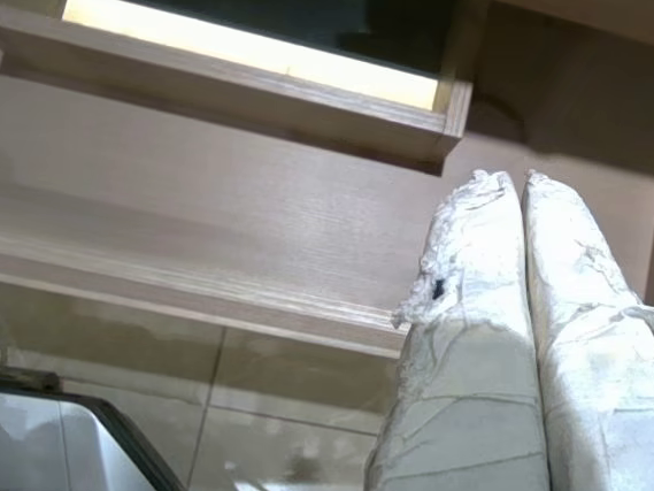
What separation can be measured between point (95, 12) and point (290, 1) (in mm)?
175

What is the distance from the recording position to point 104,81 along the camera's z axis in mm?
697

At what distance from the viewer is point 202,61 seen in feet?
2.060

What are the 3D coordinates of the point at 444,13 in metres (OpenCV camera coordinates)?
(0.114, -0.225, 0.706)

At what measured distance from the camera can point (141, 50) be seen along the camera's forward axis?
2.078 feet

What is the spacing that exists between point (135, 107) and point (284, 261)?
0.192m

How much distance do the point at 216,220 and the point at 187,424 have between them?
297mm

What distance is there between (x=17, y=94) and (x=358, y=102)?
0.998 feet

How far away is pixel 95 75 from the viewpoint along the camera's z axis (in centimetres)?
68.9

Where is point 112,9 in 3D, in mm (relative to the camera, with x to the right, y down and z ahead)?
(-192, -216, 717)

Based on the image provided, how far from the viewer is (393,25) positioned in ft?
2.335

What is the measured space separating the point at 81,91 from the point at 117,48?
0.087 metres

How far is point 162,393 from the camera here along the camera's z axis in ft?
2.855

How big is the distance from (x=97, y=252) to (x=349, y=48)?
0.293 m

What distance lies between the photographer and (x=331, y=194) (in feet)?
2.288

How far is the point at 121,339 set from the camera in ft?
2.889

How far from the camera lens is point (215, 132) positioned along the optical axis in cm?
70.0

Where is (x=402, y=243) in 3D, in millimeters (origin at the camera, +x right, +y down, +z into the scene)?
(73, -3, 692)
